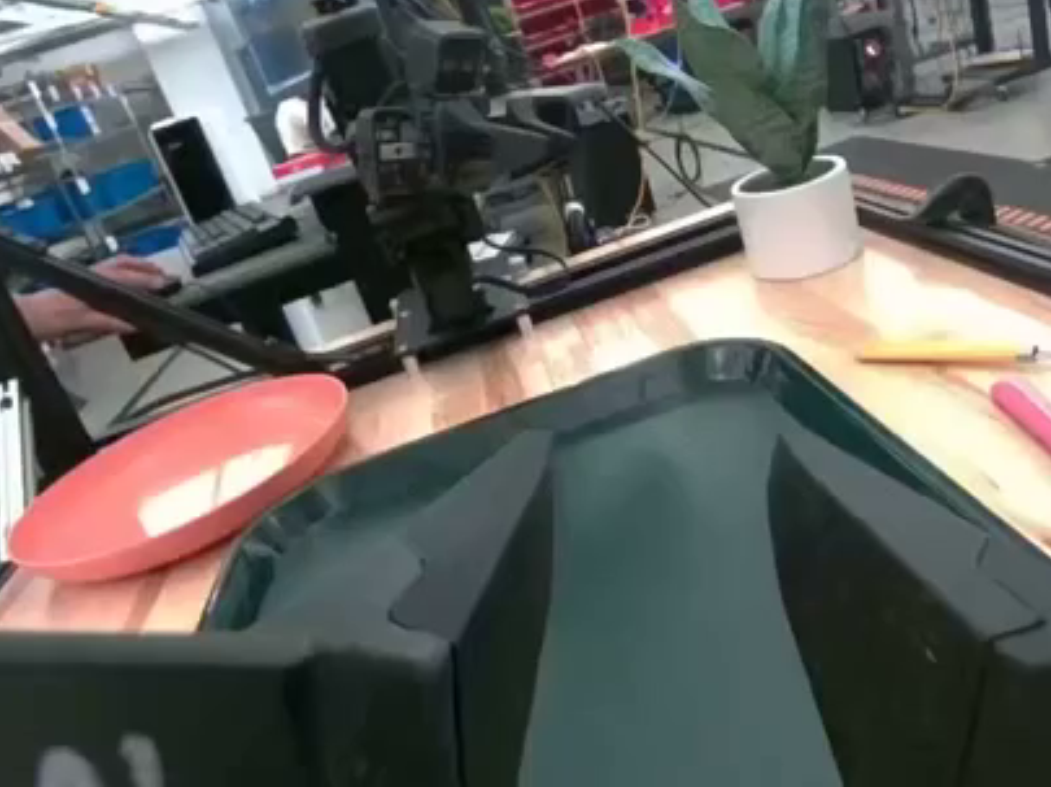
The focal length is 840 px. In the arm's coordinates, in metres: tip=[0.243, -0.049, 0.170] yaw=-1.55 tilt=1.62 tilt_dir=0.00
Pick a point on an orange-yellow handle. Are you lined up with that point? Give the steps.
Orange-yellow handle: at (922, 349)
Spot straight below the gripper: below the image
Error right in the image ≈ 0.154 m
Error up in the image ≈ 0.377 m
Image right, in the arm's axes = (cos(yaw), sin(yaw)) = (cos(-1.55), sin(-1.55)) = (0.021, -1.000)
Image up, in the arm's axes = (-sin(yaw), cos(yaw)) = (1.000, 0.021)
Move = error right × image right + error up × image up = 0.154 × (0.021, -1.000) + 0.377 × (1.000, 0.021) = (0.380, -0.146) m
Target = tip + move = (0.243, -0.049) + (0.380, -0.146) = (0.623, -0.195) m
Distance to move = √(0.380² + (-0.146)²) = 0.407 m
Lined up (within 0.02 m)? 0.407 ≥ 0.02, so no
